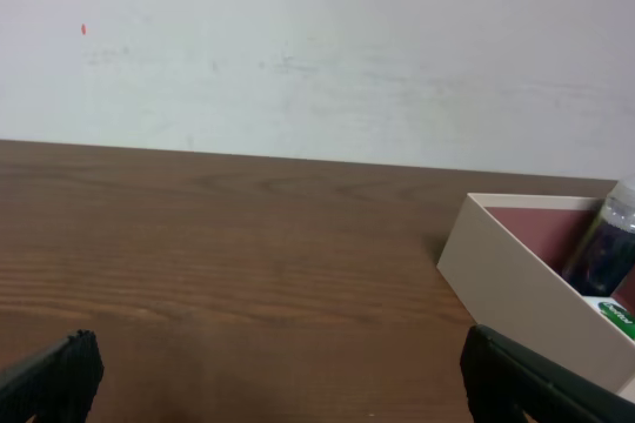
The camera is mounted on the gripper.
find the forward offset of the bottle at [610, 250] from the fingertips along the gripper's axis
around 9.0in
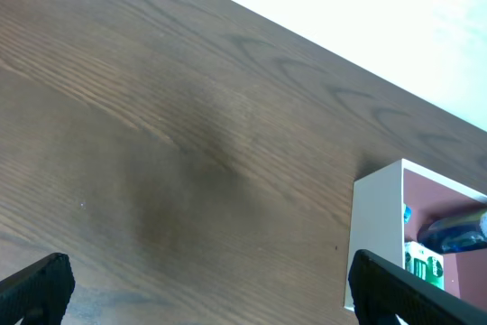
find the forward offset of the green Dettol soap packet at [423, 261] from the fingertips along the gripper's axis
around 9.0in
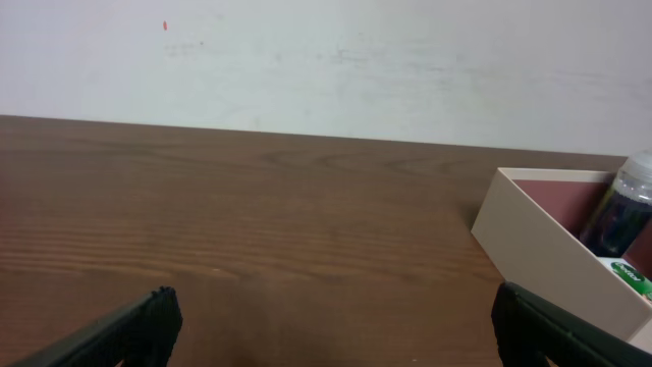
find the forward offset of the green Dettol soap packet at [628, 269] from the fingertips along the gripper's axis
around 7.4in
